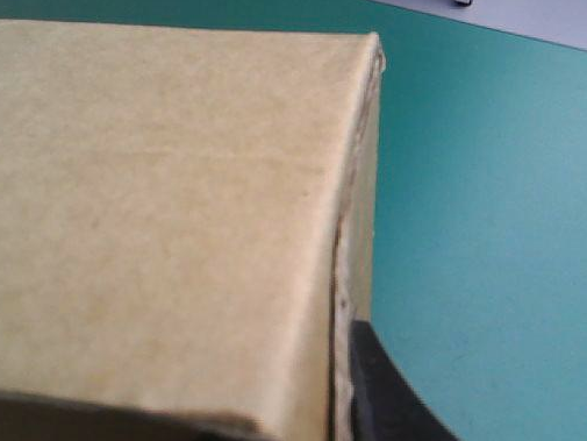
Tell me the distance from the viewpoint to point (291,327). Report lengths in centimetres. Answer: 7.2
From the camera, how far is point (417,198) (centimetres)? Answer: 40.1
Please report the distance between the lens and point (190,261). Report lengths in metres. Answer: 0.081
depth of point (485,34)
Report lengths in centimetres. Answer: 52.8
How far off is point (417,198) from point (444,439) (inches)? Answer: 13.1
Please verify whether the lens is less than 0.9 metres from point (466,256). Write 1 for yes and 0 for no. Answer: 1
